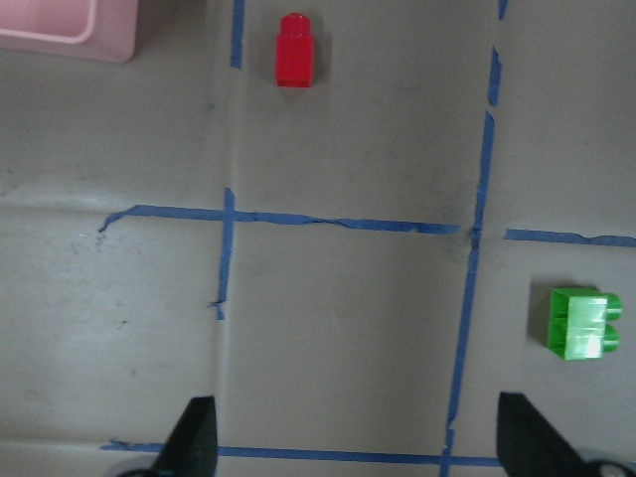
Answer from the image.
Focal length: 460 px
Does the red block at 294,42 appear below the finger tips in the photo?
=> No.
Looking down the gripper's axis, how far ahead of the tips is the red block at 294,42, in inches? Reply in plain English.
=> Looking down the gripper's axis, the fingertips are behind the red block at 294,42 by 9.9 inches.
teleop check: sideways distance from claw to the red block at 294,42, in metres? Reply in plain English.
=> With respect to the gripper tips, the lateral displacement of the red block at 294,42 is 0.034 metres left.
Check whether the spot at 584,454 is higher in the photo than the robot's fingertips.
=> No.
